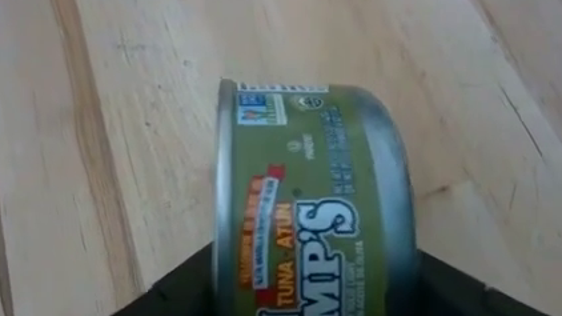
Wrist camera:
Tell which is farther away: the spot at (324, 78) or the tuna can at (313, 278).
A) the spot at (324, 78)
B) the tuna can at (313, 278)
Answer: A)
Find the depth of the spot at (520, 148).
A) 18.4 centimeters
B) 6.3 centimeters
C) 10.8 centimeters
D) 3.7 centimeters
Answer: A)
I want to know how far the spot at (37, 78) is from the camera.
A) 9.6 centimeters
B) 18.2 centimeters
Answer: B)
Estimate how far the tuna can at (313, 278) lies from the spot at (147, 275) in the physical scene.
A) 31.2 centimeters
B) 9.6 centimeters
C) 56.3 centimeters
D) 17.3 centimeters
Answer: B)
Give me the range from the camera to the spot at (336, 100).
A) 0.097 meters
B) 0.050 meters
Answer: A)
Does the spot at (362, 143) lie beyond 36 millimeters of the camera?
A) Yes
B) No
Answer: A)
